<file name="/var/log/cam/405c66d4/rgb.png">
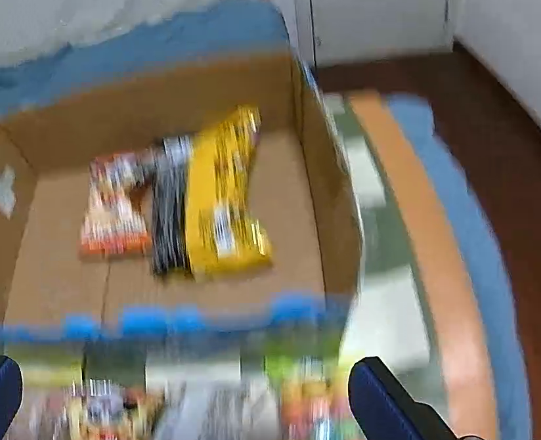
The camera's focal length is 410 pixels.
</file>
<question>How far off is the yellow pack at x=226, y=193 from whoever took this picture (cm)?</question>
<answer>33.8 centimetres</answer>
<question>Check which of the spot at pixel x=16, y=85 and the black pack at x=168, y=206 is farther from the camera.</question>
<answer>the spot at pixel x=16, y=85</answer>
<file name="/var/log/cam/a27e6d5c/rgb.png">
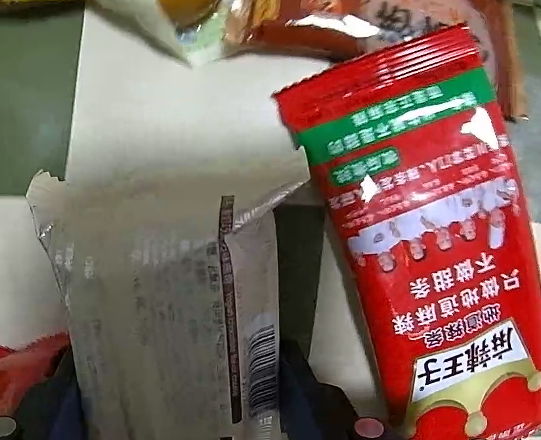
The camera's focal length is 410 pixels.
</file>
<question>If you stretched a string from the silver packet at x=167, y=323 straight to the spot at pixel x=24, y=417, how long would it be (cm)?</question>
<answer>3.8 centimetres</answer>
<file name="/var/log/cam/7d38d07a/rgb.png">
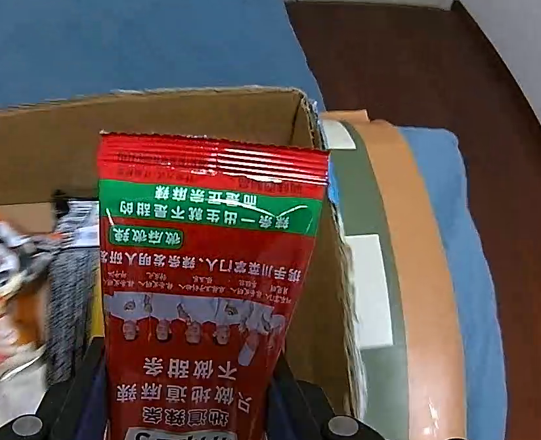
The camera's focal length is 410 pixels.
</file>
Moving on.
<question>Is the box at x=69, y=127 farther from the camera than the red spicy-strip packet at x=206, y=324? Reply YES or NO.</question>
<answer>YES</answer>
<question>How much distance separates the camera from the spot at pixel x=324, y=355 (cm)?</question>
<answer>16.9 centimetres</answer>
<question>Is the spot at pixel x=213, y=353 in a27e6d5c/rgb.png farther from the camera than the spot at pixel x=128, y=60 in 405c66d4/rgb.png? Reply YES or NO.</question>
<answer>NO</answer>
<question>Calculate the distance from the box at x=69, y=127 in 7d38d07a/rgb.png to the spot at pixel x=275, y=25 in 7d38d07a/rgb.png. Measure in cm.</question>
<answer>78.2 centimetres</answer>
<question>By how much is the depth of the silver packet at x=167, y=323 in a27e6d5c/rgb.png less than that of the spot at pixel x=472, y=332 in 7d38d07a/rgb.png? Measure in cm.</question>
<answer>16.6 centimetres</answer>
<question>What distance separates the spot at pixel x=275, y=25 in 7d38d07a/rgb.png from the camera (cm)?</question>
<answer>85.3 centimetres</answer>
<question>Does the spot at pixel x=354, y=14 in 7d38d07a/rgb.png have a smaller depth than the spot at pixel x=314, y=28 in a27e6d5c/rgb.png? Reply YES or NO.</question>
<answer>NO</answer>
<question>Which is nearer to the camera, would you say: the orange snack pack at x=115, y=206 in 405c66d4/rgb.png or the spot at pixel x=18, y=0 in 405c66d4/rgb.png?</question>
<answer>the orange snack pack at x=115, y=206 in 405c66d4/rgb.png</answer>
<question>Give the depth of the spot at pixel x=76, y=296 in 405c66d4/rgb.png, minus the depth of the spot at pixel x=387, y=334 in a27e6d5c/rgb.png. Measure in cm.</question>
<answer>21.7 centimetres</answer>
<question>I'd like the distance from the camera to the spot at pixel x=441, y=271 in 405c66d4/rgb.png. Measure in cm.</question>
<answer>31.3 centimetres</answer>
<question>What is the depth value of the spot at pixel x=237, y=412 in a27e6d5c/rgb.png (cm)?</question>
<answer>8.8 centimetres</answer>
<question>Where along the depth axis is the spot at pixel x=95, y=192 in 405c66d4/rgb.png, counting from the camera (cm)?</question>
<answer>37.3 centimetres</answer>
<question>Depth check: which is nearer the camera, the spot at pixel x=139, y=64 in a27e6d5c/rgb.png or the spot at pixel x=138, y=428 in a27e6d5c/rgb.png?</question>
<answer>the spot at pixel x=138, y=428 in a27e6d5c/rgb.png</answer>
